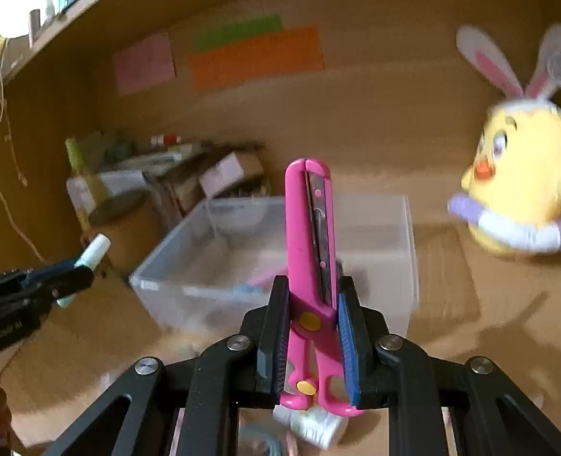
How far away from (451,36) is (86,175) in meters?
0.54

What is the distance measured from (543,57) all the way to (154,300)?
1.644 feet

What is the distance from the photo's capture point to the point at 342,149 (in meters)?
0.41

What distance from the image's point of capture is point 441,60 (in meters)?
0.29

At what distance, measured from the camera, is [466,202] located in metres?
0.26

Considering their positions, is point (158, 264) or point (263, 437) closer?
point (263, 437)

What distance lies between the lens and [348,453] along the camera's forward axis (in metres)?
0.16

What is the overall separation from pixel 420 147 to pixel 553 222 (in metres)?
0.21

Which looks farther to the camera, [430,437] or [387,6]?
[387,6]

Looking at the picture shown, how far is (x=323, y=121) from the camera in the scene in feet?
1.30

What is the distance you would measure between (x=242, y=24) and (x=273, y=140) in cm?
18.3

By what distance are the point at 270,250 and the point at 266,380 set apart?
327 millimetres

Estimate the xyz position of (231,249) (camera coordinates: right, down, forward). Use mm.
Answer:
(-69, 31, 420)

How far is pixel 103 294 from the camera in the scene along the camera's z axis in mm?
386

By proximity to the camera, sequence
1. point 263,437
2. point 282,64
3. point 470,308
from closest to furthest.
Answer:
point 263,437 → point 470,308 → point 282,64

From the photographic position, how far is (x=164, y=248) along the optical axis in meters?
0.31

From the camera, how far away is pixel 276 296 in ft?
0.34

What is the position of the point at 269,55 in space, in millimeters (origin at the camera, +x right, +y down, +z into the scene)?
(-20, -238, 366)

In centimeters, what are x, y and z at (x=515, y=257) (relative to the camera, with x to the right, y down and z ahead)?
(26.8, 3.9, 26.4)

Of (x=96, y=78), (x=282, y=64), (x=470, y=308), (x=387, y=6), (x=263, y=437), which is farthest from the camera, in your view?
(x=96, y=78)

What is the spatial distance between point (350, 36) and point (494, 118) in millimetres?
207

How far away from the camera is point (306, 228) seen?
108 mm

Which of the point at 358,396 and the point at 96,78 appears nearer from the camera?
the point at 358,396
